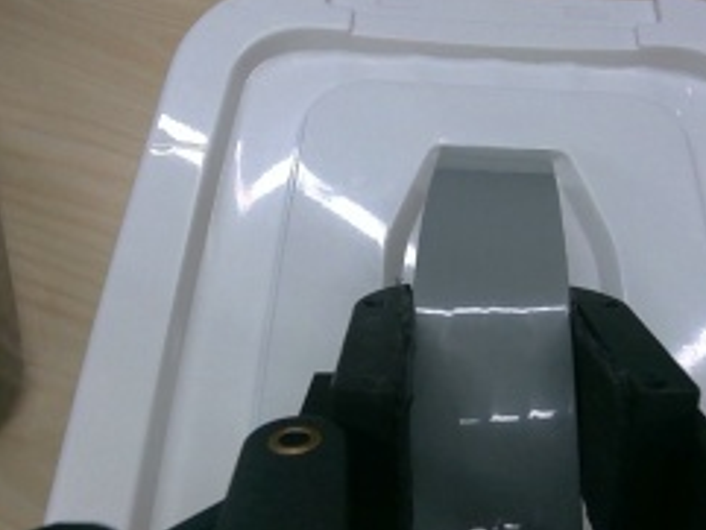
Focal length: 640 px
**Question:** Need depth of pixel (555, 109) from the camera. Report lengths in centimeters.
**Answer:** 16.8

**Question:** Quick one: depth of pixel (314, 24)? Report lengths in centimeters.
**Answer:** 17.7

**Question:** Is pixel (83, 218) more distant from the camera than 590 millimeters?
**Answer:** No

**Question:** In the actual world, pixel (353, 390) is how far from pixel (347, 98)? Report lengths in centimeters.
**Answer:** 11.6

